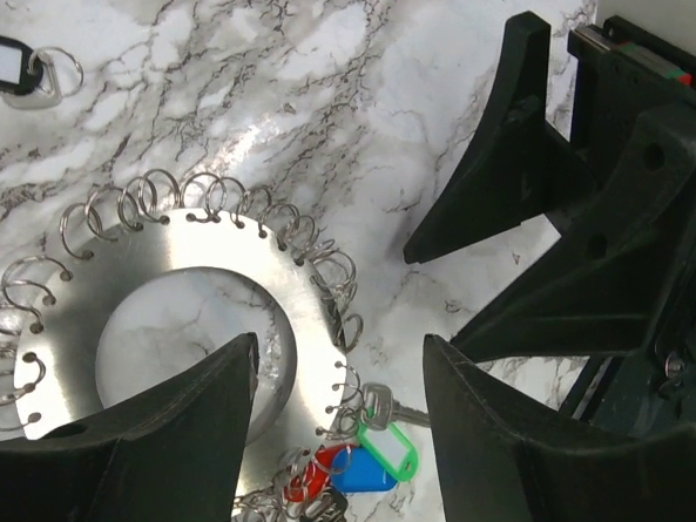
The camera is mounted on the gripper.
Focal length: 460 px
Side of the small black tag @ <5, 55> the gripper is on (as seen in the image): right
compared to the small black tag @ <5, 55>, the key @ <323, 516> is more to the right in this shot.
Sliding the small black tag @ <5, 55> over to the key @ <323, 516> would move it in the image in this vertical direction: down.
